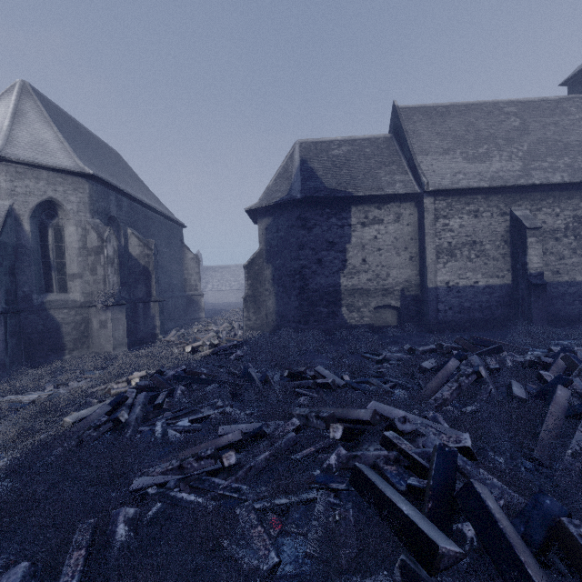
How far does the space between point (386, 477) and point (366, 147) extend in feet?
58.4

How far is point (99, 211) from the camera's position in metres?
12.6

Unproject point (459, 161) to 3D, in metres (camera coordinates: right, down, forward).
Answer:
(8.75, -6.72, 15.09)

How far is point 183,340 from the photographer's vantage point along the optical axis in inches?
544

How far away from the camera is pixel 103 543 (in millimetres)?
2654

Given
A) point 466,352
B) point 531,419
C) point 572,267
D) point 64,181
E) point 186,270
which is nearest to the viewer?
point 531,419

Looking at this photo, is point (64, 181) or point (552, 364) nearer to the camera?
point (552, 364)

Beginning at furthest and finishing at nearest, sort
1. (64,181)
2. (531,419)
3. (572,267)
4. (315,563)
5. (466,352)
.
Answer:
1. (572,267)
2. (64,181)
3. (466,352)
4. (531,419)
5. (315,563)

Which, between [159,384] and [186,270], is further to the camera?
[186,270]

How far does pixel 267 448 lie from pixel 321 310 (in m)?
11.1

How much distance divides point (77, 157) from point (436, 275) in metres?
16.9

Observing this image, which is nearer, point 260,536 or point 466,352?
point 260,536

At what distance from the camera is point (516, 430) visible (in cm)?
432

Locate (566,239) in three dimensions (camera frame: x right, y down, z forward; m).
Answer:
(13.30, -2.48, 14.07)

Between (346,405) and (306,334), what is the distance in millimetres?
9207

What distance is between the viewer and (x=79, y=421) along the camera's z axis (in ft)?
17.8

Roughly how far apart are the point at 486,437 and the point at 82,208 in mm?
14654

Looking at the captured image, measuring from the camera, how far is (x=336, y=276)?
14930mm

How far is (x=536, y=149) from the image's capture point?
1529 centimetres

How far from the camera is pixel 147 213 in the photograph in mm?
16766

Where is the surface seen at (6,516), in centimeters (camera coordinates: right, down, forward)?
(-307, 244, 314)

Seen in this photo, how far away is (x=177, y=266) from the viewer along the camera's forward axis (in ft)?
67.8

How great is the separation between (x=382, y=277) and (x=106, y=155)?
16.9 metres
